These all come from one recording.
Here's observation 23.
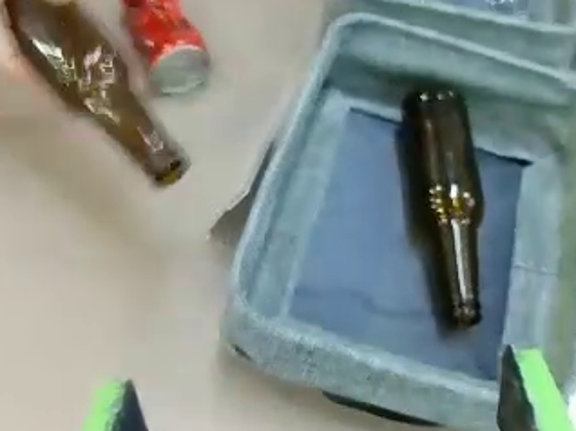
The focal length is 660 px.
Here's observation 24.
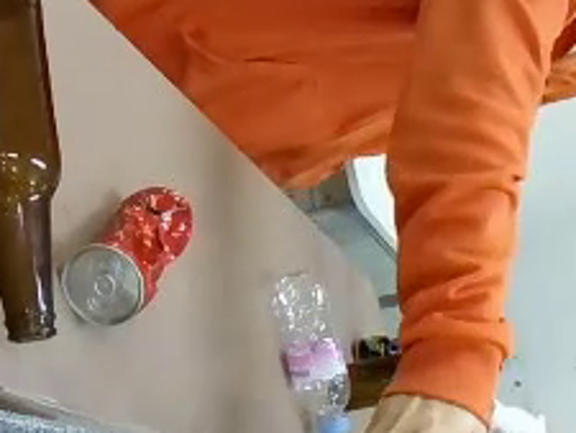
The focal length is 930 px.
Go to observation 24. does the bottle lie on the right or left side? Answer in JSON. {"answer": "left"}
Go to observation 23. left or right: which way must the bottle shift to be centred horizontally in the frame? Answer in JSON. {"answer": "left"}
